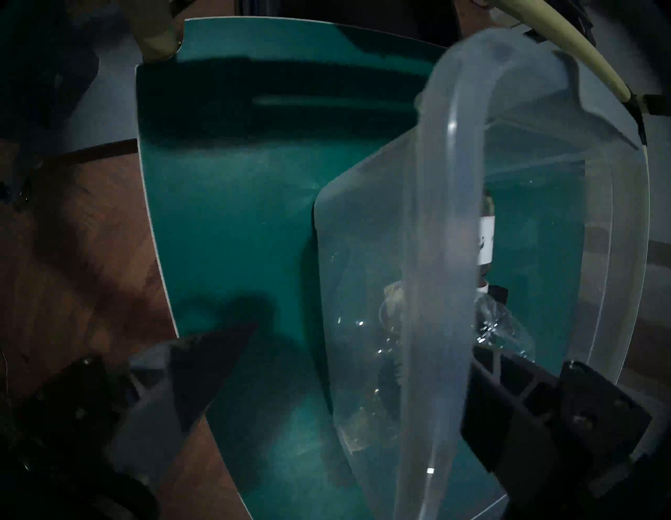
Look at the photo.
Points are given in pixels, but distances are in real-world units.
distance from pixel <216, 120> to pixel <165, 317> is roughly 90.7 centimeters
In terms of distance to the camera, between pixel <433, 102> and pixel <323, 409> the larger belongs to pixel <323, 409>.
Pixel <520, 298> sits 22.0 centimeters from the camera.
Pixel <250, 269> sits 19.4 centimeters from the camera.
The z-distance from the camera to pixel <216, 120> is 16.8 centimeters.
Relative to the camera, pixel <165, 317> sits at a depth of 85.2 centimeters.
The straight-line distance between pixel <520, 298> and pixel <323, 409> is 21.6 centimeters.
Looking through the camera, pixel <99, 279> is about 74.9 centimeters away.
